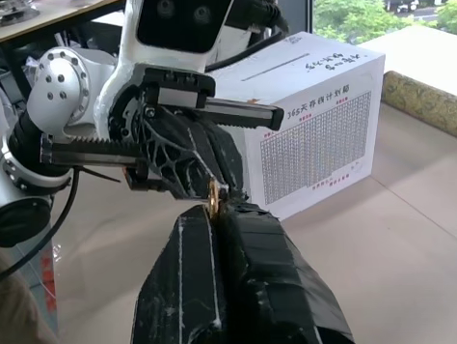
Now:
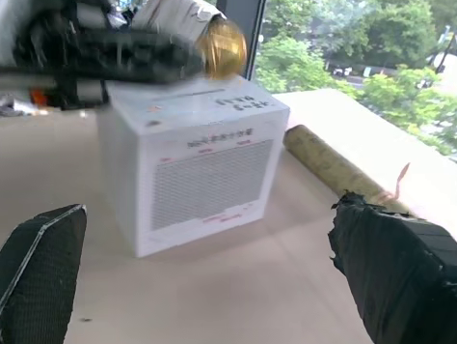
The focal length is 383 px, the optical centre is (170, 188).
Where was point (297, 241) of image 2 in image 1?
[415, 189]
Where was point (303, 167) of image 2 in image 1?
[400, 114]
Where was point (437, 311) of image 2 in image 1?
on the gripper
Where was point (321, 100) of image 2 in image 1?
[399, 41]
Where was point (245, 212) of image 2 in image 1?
[353, 170]
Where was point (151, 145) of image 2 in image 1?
hidden
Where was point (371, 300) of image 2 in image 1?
on the gripper
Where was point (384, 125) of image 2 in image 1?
out of view
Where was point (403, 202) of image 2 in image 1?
out of view
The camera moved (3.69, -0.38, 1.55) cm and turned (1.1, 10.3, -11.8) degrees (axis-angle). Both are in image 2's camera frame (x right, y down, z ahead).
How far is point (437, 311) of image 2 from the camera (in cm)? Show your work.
Match in image 1: it moves with the camera, so can't triangulate
Depth by eye ≈ 6.5 cm
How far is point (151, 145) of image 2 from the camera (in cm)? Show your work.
Match in image 1: hidden, so can't triangulate
Depth by eye ≈ 31.9 cm
